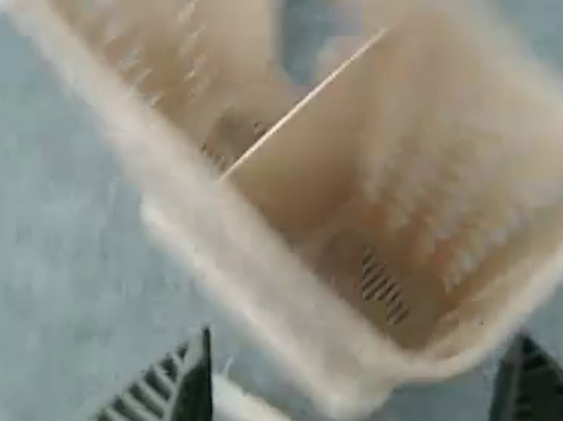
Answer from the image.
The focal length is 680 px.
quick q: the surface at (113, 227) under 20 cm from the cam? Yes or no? No
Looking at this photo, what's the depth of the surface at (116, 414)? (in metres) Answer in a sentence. The surface at (116, 414) appears at a camera distance of 0.100 m.
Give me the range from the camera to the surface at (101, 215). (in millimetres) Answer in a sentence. The surface at (101, 215) appears at a camera distance of 295 mm.
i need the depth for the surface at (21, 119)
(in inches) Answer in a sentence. The surface at (21, 119) appears at a camera distance of 12.0 in.
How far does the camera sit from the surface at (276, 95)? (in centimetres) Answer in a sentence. From where the picture was taken, the surface at (276, 95) is about 30.7 cm away.
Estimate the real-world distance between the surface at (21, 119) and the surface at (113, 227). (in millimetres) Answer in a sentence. The direct distance between the surface at (21, 119) and the surface at (113, 227) works out to 64 mm.
